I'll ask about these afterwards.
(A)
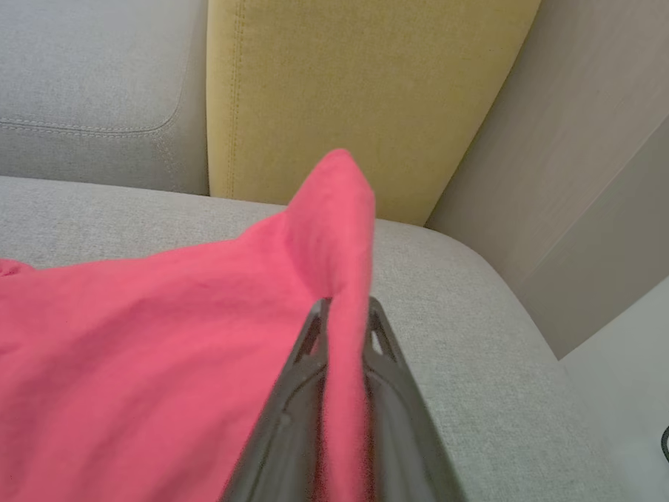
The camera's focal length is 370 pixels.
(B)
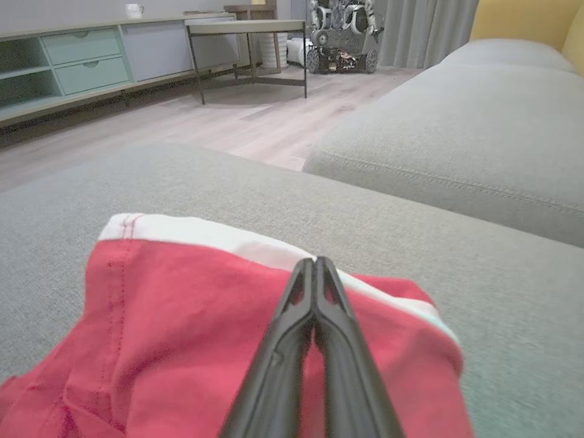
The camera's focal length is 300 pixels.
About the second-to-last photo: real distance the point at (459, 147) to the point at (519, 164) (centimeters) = 7
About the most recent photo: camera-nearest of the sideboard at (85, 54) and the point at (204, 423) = point at (204, 423)
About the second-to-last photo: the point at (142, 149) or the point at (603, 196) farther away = point at (142, 149)
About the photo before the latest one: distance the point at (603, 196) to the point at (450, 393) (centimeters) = 24
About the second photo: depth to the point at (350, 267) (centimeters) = 20
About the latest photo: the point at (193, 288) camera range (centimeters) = 11
